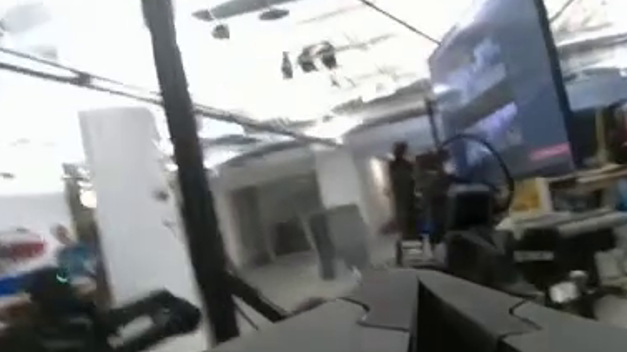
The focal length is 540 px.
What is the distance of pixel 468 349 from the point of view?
0.07 meters

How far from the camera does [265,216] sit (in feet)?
14.78

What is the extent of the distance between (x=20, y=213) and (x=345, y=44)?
2.66m

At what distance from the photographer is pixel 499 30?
3.587ft

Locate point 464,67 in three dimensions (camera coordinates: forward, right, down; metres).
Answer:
(1.308, 0.375, -0.268)

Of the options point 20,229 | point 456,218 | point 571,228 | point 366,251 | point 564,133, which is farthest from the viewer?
point 20,229

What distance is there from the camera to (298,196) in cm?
456.9

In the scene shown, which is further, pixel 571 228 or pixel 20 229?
pixel 20 229

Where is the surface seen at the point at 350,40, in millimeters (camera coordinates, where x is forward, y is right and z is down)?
(4421, 311, -1099)

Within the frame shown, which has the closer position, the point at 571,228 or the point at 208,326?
the point at 208,326

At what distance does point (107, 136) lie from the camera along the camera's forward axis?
3.95 m

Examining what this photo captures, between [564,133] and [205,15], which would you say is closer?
[564,133]

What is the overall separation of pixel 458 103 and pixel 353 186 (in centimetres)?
326.1

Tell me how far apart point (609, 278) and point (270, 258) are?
107.02 inches

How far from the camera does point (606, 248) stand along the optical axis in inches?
41.52

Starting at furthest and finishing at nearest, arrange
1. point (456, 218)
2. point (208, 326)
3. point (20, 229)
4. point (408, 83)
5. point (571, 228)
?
point (408, 83), point (20, 229), point (571, 228), point (208, 326), point (456, 218)

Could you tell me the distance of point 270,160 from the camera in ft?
14.92

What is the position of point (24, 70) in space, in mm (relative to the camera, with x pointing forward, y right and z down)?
(3707, -1866, -682)

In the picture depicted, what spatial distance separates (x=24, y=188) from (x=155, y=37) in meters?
3.34

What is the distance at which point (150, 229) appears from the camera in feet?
13.01

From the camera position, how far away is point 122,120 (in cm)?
400.7

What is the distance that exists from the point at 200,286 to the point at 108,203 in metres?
3.32

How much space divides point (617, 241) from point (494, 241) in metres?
0.67
